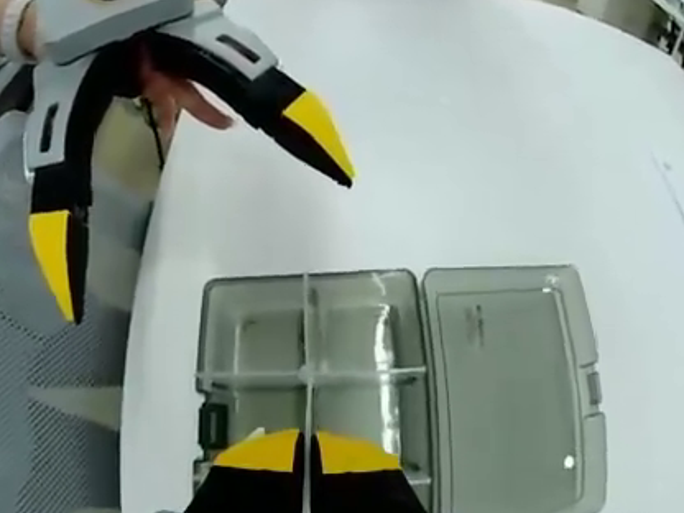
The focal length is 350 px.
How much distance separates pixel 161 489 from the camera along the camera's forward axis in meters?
0.164

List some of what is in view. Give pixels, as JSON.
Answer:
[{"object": "clear divider", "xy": [306, 328]}]

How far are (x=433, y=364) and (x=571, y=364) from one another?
98mm

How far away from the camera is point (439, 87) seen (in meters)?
0.326

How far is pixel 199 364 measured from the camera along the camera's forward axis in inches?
6.23

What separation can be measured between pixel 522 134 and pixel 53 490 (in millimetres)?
513

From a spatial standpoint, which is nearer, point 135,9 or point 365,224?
point 135,9

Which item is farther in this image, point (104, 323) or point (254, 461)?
point (104, 323)

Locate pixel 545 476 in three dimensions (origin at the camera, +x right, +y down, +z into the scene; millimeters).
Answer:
(121, 121, 144)

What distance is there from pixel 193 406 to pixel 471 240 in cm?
22.2

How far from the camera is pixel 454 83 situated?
332 mm

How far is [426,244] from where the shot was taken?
0.790 ft

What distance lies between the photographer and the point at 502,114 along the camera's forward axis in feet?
1.013

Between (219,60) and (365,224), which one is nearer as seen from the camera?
(219,60)

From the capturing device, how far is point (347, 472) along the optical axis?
0.077 metres

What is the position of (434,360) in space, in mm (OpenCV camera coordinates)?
(48, 52, 166)

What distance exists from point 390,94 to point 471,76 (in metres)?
0.110

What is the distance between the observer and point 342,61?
1.157 feet
